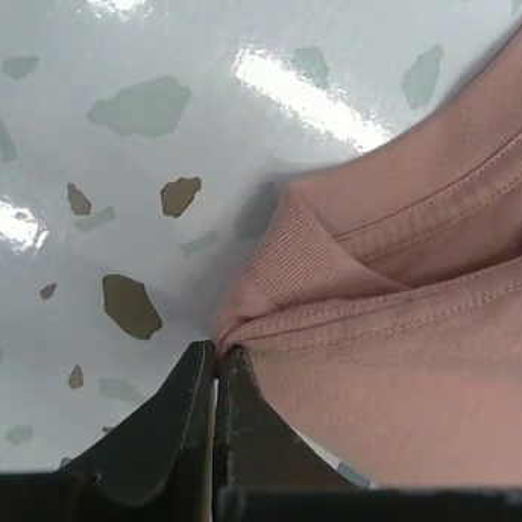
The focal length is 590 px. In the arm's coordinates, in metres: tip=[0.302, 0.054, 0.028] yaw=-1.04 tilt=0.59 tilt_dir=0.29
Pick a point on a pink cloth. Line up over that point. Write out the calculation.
Pink cloth: at (478, 304)
Where the gripper would land: (211, 331)
Error right in the image ≈ 0.073 m
Error up in the image ≈ 0.008 m
Image right, in the arm's axes = (cos(yaw), sin(yaw)) = (cos(-1.04), sin(-1.04)) = (0.506, -0.862)
Image up, in the arm's axes = (-sin(yaw), cos(yaw)) = (0.862, 0.506)
Move = error right × image right + error up × image up = 0.073 × (0.506, -0.862) + 0.008 × (0.862, 0.506) = (0.044, -0.059) m
Goal = tip + move = (0.302, 0.054) + (0.044, -0.059) = (0.346, -0.005) m
Length of the move = √(0.044² + (-0.059)²) = 0.074 m
Lined up before the move (within 0.02 m)? 0.074 ≥ 0.02, so no
